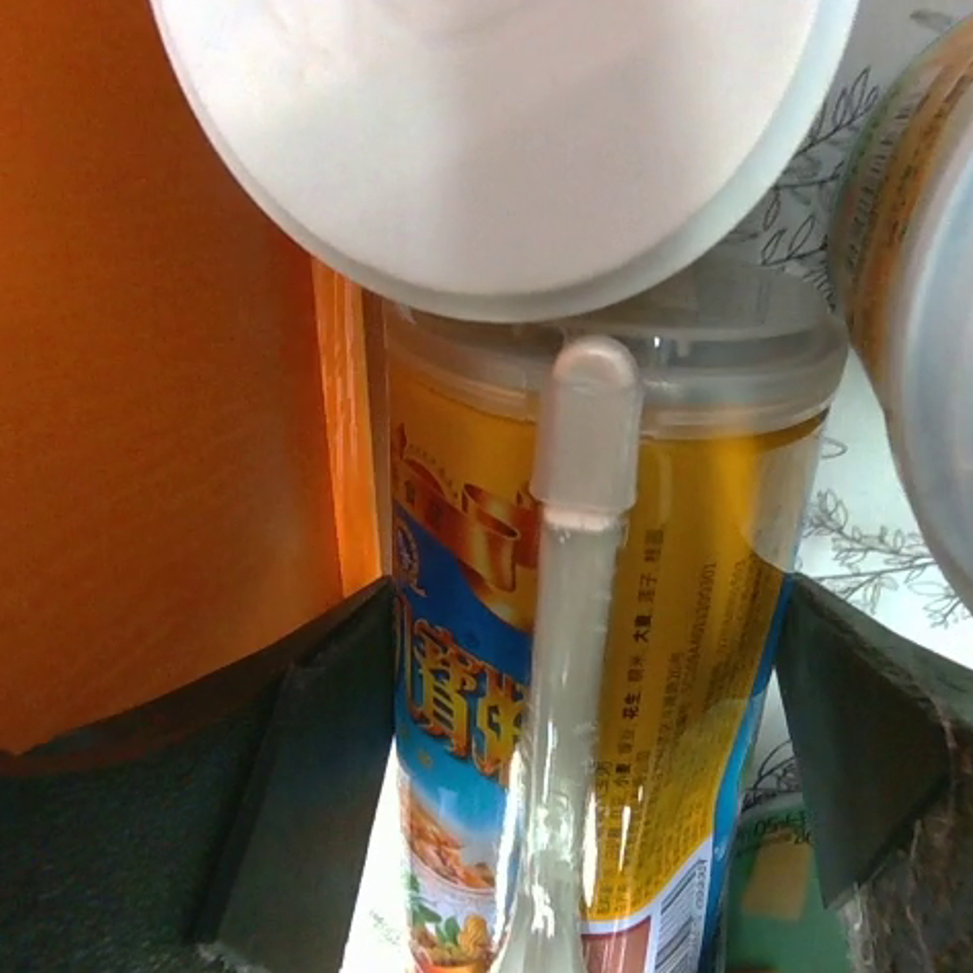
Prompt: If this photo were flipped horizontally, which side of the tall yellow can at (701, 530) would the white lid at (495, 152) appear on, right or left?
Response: right

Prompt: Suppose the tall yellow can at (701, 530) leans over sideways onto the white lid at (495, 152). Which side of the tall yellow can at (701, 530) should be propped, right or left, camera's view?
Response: left

